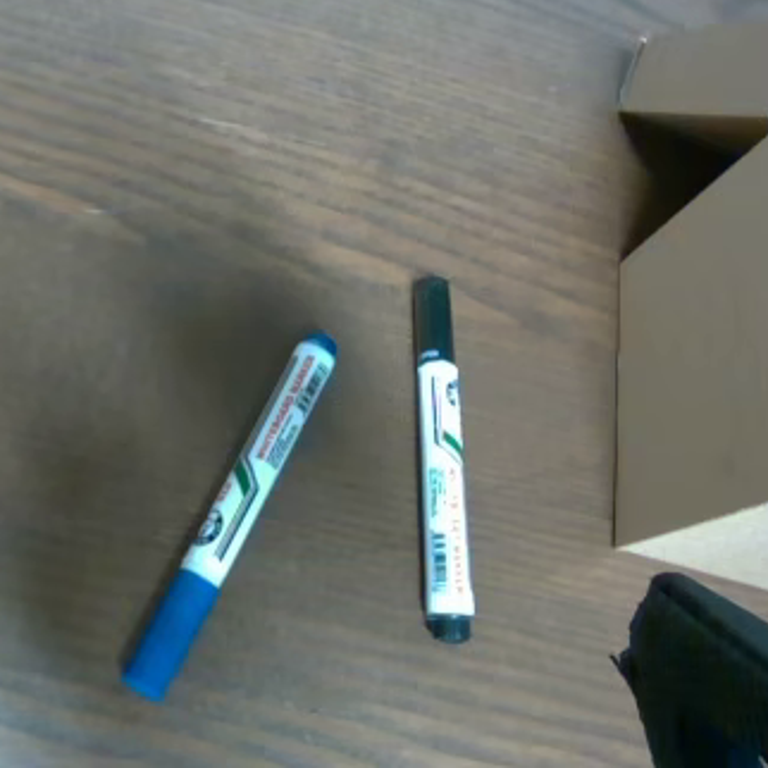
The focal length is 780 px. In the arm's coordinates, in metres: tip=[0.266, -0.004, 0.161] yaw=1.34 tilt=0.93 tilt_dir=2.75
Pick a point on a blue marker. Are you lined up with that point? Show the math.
Blue marker: pixel (187, 602)
Going straight down, the gripper lands at: (158, 678)
Offset right in the image ≈ 0.007 m
Offset up in the image ≈ 0.022 m
Image right, in the arm's axes = (cos(yaw), sin(yaw)) = (cos(1.34), sin(1.34)) = (0.229, 0.973)
Image up, in the arm's axes = (-sin(yaw), cos(yaw)) = (-0.973, 0.229)
Move = offset right · image right + offset up · image up = 0.007 · (0.229, 0.973) + 0.022 · (-0.973, 0.229) = (-0.020, 0.012) m
Target = tip + move = (0.266, -0.004) + (-0.020, 0.012) = (0.246, 0.008) m
Distance to move = √((-0.020)² + 0.012²) = 0.023 m
Lined up (within 0.02 m)? 0.023 ≥ 0.02, so no
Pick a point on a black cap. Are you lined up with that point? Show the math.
Black cap: pixel (432, 289)
Going straight down, the gripper lands at: (158, 678)
Offset right in the image ≈ 0.102 m
Offset up in the image ≈ 0.148 m
Image right, in the arm's axes = (cos(yaw), sin(yaw)) = (cos(1.34), sin(1.34)) = (0.229, 0.973)
Image up, in the arm's axes = (-sin(yaw), cos(yaw)) = (-0.973, 0.229)
Move = offset right · image right + offset up · image up = 0.102 · (0.229, 0.973) + 0.148 · (-0.973, 0.229) = (-0.121, 0.133) m
Target = tip + move = (0.266, -0.004) + (-0.121, 0.133) = (0.145, 0.129) m
Distance to move = √((-0.121)² + 0.133²) = 0.180 m
Lined up (within 0.02 m)? 0.180 ≥ 0.02, so no
